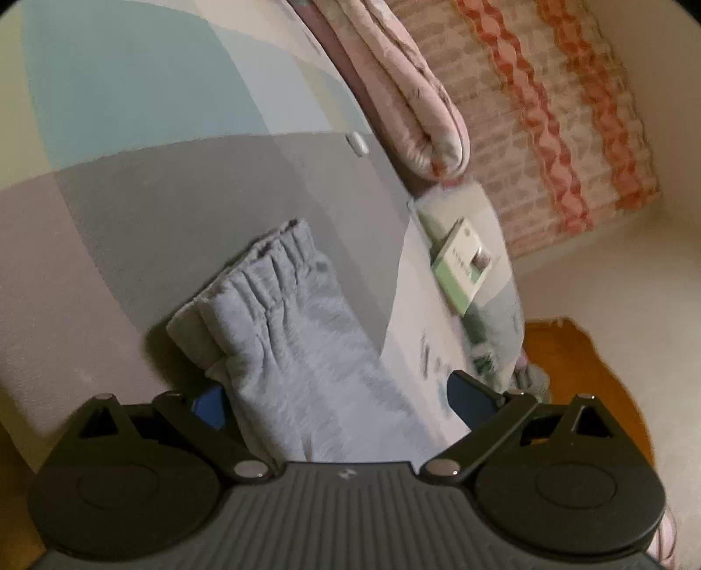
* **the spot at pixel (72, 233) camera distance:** 9.4 centimetres
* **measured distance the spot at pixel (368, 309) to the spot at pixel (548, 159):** 258.1 centimetres
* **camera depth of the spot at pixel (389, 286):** 41.9 centimetres
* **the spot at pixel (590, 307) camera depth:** 181.2 centimetres
